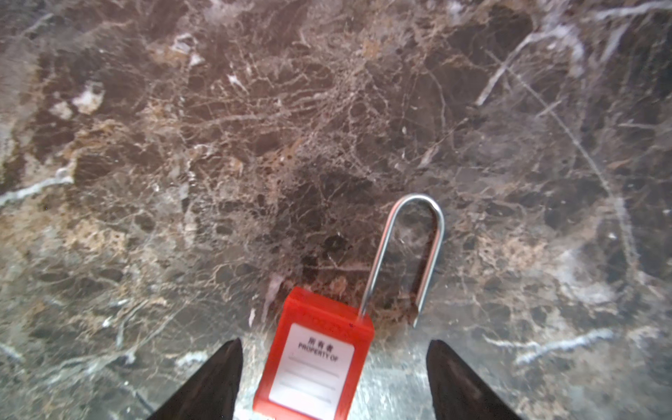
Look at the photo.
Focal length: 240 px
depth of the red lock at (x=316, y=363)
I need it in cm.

approximately 9.6 centimeters

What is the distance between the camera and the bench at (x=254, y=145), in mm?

approximately 117 millimeters

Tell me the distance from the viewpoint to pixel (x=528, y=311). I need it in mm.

approximately 115 millimeters

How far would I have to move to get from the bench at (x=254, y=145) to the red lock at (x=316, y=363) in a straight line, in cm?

approximately 9.6 centimeters

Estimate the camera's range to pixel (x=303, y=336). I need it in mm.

approximately 96 millimeters

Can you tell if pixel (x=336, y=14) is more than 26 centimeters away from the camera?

no

